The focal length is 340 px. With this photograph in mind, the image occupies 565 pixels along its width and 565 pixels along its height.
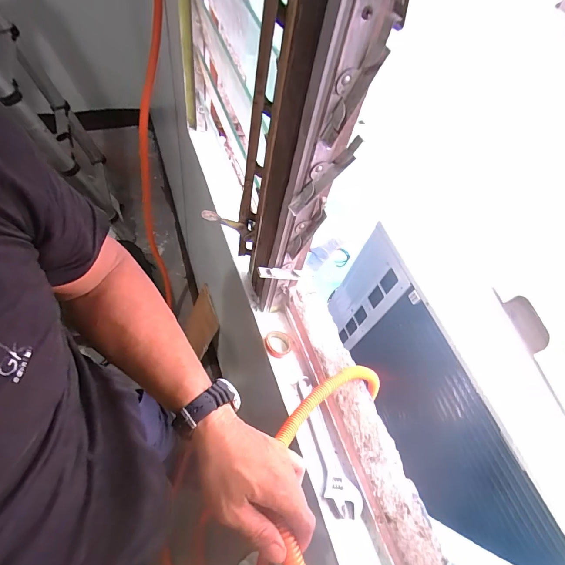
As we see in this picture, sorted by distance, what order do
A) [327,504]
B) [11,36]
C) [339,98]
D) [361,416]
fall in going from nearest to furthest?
[339,98], [327,504], [361,416], [11,36]

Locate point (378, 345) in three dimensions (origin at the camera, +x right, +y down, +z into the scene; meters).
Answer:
(0.264, 0.174, 0.941)

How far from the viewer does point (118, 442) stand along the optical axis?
0.352 metres

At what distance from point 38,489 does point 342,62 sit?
0.389 meters

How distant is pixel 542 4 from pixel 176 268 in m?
1.512

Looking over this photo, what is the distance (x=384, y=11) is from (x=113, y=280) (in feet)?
1.103

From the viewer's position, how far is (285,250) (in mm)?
463

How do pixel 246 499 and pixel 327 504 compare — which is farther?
pixel 327 504

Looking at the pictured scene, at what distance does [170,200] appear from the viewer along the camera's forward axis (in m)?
1.669

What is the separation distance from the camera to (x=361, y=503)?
0.473 m

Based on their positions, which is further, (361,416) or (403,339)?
(403,339)

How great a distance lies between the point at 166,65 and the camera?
88.4cm

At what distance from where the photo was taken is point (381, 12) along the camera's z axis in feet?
0.802

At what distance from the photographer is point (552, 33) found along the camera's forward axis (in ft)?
1.745

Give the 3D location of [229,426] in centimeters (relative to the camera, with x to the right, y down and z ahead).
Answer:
(-5.4, 14.6, 34.6)

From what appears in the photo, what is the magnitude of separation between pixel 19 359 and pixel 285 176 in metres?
0.287

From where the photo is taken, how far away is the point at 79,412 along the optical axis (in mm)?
307

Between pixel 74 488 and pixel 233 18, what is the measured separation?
0.567 metres

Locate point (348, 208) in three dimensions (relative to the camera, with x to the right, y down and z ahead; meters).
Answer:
(0.177, -0.197, 0.913)

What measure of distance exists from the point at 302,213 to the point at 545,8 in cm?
48.5

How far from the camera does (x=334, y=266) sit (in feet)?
4.455

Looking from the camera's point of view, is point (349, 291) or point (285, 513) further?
point (349, 291)

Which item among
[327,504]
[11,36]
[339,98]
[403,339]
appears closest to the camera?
[339,98]
